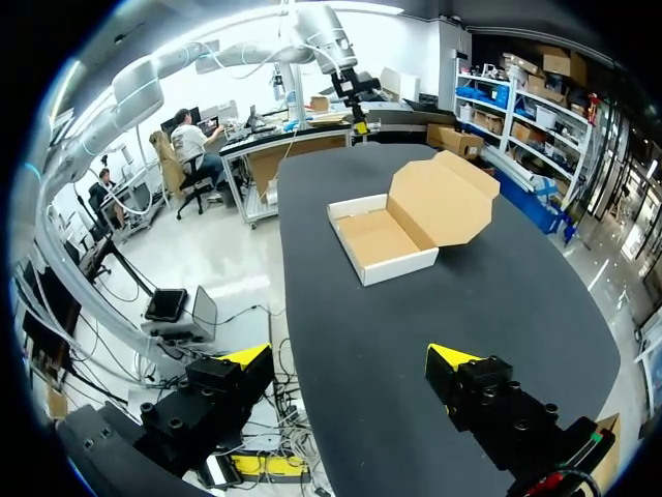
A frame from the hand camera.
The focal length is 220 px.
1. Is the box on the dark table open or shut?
The box is open.
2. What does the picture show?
A fisheye view from a robot gripper shows a cardboard box on a dark table in a workshop or lab, with a robot arm, shelves and people seated in the background.
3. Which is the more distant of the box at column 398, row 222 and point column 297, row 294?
The box at column 398, row 222
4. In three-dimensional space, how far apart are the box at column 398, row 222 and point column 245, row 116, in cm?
310.6 cm
